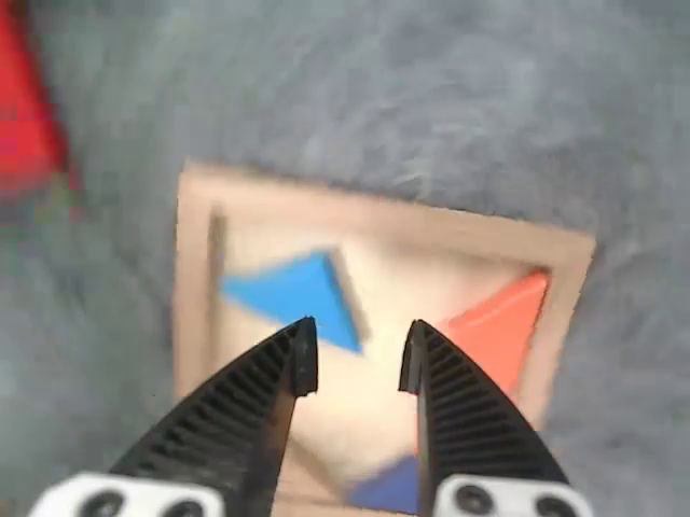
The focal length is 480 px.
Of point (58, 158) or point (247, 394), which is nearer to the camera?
point (247, 394)

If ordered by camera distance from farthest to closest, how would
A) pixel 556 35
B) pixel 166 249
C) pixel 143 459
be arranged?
pixel 166 249
pixel 556 35
pixel 143 459

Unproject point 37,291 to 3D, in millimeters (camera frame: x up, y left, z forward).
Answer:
(-11, 104, 160)

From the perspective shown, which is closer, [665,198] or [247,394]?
[247,394]

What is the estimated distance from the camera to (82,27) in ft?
0.434

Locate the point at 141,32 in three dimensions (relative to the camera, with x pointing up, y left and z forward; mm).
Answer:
(62, 58, 133)

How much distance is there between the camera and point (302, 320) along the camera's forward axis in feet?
0.409

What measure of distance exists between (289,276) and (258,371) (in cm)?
5.0

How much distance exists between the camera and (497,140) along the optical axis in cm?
14.0

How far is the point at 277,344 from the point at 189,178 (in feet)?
0.188

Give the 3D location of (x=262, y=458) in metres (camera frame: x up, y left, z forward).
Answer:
(-0.036, 0.017, 0.088)

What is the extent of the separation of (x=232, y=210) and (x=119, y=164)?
1.45 inches

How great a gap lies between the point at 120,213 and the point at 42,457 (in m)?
0.105

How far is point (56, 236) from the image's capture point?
0.153 meters

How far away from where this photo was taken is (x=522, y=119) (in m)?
0.138

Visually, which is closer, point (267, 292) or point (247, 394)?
point (247, 394)

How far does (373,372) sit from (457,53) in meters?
0.103

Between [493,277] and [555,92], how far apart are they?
2.23 inches

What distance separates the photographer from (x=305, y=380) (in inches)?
4.73

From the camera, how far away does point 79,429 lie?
0.585ft

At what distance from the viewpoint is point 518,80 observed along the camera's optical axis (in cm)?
13.5

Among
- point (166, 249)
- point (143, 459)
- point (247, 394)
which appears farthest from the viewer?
point (166, 249)

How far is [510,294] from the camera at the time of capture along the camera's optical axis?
0.497 ft
